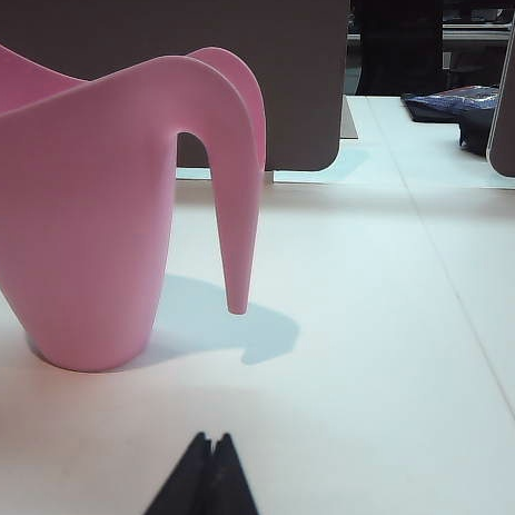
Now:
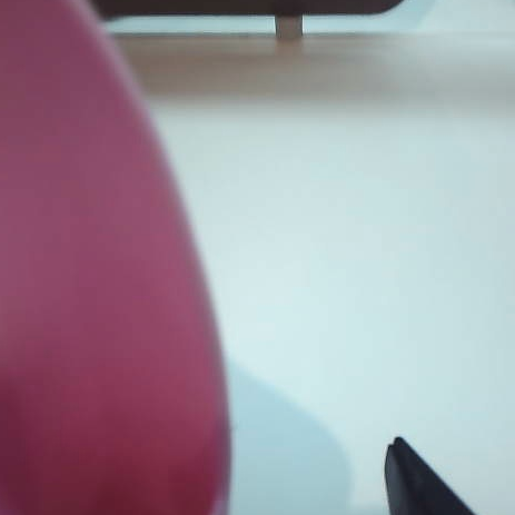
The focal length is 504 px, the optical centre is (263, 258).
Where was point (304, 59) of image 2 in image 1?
[274, 191]
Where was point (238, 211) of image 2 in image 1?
hidden
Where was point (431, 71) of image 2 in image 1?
[348, 198]
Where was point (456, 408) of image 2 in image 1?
[353, 315]
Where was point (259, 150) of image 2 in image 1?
hidden
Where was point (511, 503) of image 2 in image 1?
[377, 343]
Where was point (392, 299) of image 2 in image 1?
[322, 281]
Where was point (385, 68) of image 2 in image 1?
[322, 196]
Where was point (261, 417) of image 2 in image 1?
[253, 318]
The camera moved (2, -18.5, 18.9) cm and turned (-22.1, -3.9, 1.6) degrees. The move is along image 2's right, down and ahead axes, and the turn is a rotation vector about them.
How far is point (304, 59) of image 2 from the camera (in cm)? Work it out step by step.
Same point in image 1: (274, 191)
Lens distortion: small
Without the rotation = (274, 191) rotated by (22.1, 3.9, -1.6) degrees = (308, -31)
Shift in y = -31 - 59 = -90 px
Pixels from centre = -31 - 258 = -289 px
Depth = (focal length × move down - pixels from centre × move ahead) / shift = (504 × (-18.5) - (-289) × 18.9) / (-90) = (-9324 - (-5462.1)) / (-90) = -3861.9 / (-90) = 42.9 cm
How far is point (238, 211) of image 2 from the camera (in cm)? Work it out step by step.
Same point in image 1: hidden, so can't triangulate
Depth by eye ≈ 31.1 cm
